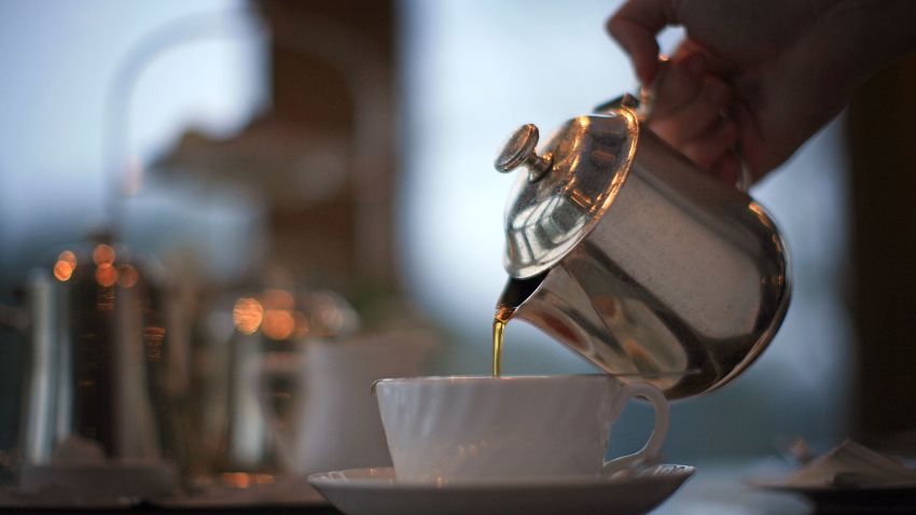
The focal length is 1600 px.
(1) From where this photo was taken, how far away is the silver teapot at x=638, y=254?
Solution: Approximately 63.7cm
(2) Depth to the teapot lid, please.
Solution: Approximately 64.9cm
(3) Compared with the saucer rim at x=498, y=483, is pixel x=570, y=237 closer to the camera? Yes or no?
Solution: No
